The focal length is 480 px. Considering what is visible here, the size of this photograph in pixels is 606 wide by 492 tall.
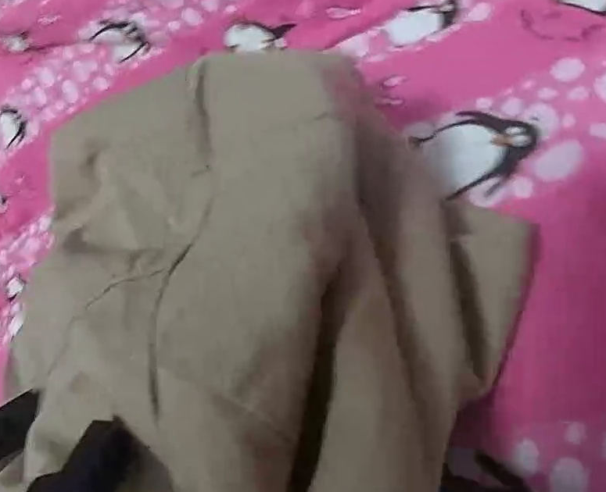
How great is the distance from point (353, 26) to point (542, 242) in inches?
9.12

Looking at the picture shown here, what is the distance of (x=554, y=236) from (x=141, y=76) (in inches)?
13.67

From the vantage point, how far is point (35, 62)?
1.319 ft

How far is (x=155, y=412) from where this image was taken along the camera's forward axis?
9.3 cm

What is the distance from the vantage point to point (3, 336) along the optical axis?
38.0 centimetres

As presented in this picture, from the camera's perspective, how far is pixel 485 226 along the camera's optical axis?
13.1 cm

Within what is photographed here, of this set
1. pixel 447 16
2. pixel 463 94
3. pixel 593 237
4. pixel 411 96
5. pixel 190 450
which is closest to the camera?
pixel 190 450

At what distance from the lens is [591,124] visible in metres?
0.136

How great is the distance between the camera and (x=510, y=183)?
14.6 centimetres

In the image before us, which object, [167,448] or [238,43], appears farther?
[238,43]

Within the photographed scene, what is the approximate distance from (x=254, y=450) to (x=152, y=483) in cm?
2.6

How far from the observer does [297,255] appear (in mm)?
98

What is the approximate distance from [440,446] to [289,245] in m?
0.053

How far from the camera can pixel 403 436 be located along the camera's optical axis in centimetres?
8.5

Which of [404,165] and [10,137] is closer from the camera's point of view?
[404,165]

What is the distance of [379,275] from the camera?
0.351 ft

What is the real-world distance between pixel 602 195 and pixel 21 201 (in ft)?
1.748

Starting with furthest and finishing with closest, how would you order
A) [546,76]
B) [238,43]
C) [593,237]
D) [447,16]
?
[238,43], [447,16], [546,76], [593,237]

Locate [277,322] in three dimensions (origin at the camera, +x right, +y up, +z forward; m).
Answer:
(-0.005, -0.015, 0.091)

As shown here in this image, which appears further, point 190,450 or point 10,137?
point 10,137

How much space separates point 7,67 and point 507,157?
1.620 feet

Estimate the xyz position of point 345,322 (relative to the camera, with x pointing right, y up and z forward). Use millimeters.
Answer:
(9, -15, 97)

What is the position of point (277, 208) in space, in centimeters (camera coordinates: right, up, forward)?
(-0.5, 0.8, 10.6)
